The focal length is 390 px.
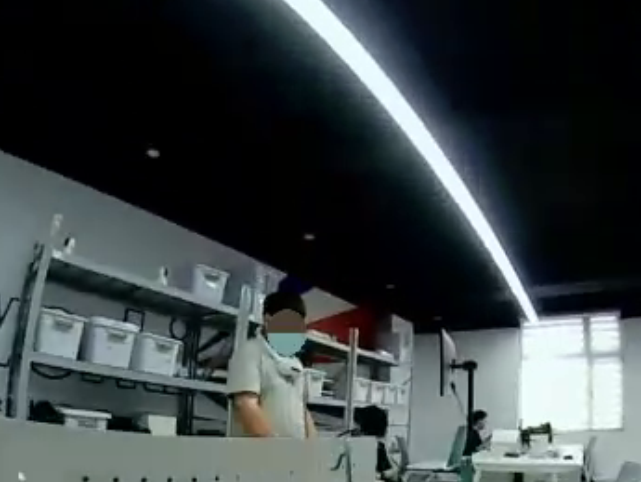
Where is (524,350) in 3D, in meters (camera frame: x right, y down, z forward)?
(3.089, 1.528, 5.173)

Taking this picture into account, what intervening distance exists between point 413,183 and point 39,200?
274.4cm

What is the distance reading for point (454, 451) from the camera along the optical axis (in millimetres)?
1813

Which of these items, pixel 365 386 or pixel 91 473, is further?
pixel 365 386

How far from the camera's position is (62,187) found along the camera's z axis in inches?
97.77

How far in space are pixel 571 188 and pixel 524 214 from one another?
20.22 inches

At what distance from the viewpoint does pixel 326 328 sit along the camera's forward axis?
4.753 m

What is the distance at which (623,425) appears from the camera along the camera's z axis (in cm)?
377.2

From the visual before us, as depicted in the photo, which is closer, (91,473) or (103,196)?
(91,473)

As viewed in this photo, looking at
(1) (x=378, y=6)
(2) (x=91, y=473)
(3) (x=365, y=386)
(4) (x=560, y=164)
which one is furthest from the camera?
(3) (x=365, y=386)

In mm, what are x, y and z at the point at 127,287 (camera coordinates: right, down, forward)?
(-1263, 248, 2341)

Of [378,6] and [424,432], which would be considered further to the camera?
[424,432]

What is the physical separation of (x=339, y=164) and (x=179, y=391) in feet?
7.109

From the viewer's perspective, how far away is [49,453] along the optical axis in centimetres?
19.1

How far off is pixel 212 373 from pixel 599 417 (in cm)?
506.6

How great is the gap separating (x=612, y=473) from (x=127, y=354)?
5767mm

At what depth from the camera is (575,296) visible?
465.3cm

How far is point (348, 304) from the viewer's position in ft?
16.889

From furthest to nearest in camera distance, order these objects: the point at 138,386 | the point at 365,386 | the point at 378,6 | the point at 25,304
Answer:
the point at 365,386 → the point at 138,386 → the point at 25,304 → the point at 378,6

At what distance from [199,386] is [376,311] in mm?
3403

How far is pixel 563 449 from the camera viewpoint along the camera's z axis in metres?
2.948

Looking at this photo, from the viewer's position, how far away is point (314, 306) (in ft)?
15.338

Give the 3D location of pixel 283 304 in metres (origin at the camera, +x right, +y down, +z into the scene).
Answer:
(-0.179, 0.299, 1.858)
